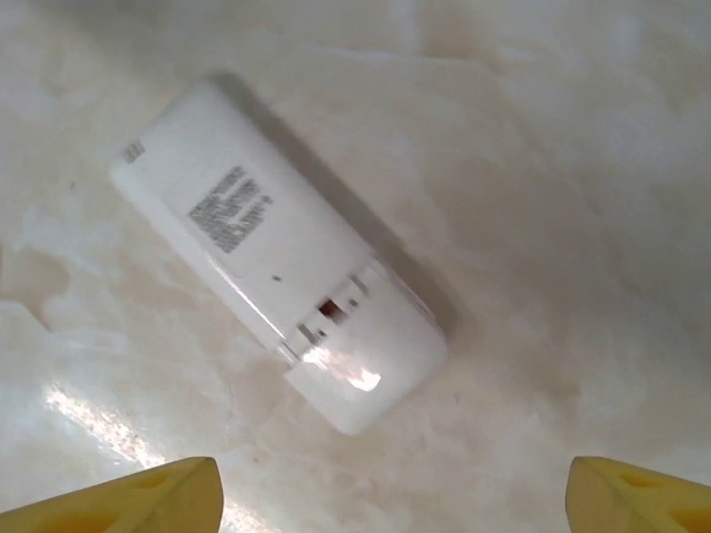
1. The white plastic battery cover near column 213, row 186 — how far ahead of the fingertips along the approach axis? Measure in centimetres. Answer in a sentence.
Looking down the gripper's axis, the fingertips are behind the white plastic battery cover near column 213, row 186 by 10.5 centimetres.
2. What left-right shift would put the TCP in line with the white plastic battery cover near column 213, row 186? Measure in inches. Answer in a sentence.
The off-center distance of the white plastic battery cover near column 213, row 186 from the gripper centerline is 2.5 inches to the left.
